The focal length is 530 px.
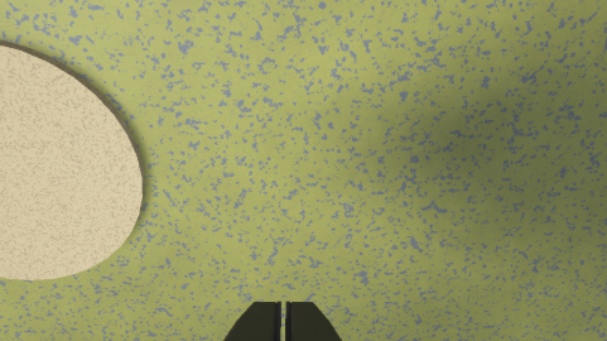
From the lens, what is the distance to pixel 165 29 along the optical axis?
16.5cm

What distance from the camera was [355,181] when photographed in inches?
7.73

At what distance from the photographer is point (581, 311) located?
0.237m

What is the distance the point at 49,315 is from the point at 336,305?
0.394 ft

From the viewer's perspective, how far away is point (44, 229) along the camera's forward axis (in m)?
0.196

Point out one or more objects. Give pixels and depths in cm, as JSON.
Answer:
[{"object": "coaster", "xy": [11, 161], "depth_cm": 18.1}]

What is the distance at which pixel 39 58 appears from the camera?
0.163 metres

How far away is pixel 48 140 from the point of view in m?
0.178

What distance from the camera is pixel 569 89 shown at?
182mm

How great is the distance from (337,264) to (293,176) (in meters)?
0.046

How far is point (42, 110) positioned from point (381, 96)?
4.37 inches

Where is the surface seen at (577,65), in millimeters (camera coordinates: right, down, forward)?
(91, -35, 177)

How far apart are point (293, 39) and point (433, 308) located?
0.133 m

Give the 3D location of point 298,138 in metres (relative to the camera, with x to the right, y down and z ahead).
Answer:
(-0.002, -0.011, 0.186)

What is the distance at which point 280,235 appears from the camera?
0.681ft
